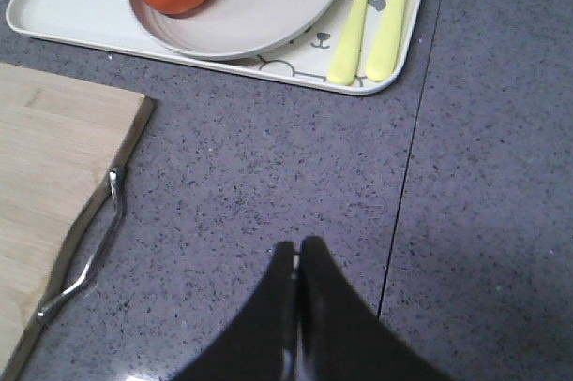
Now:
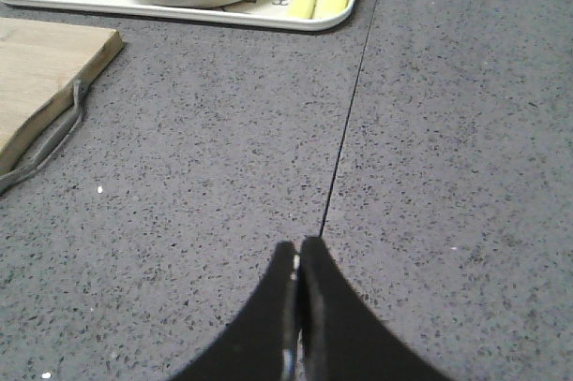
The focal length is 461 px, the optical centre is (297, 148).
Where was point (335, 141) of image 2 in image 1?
[381, 264]
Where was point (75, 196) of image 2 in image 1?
[127, 316]
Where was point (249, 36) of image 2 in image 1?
[287, 96]
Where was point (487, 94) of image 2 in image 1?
[554, 204]
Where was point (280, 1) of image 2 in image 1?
[321, 41]
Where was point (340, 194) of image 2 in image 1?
hidden
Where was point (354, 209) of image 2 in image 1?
hidden
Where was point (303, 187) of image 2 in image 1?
hidden
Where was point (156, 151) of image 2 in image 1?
[199, 262]
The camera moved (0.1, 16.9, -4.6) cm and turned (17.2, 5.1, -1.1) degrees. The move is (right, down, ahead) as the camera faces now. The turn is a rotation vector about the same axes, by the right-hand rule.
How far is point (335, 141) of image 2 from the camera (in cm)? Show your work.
In image 1: (381, 264)
Lens distortion: small
Without the rotation = (381, 264) rotated by (-17.2, -5.1, 1.1) degrees = (343, 427)
Shift in y = 427 - 141 = 286 px
Pixels from centre = 427 - 148 = 279 px
Depth = (focal length * move down - pixels from centre * move ahead) / shift = (461 * 16.9 - 279 * (-4.6)) / 286 = (7790.9 - (-1283.4)) / 286 = 9074.3 / 286 = 31.7 cm
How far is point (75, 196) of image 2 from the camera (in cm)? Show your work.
In image 1: (127, 316)
Lens distortion: small
Without the rotation = (127, 316) rotated by (-17.2, -5.1, 1.1) degrees = (36, 506)
Shift in y = 506 - 196 = 310 px
Pixels from centre = 506 - 148 = 358 px
Depth = (focal length * move down - pixels from centre * move ahead) / shift = (461 * 16.9 - 358 * (-4.6)) / 310 = (7790.9 - (-1646.8)) / 310 = 9437.7 / 310 = 30.4 cm
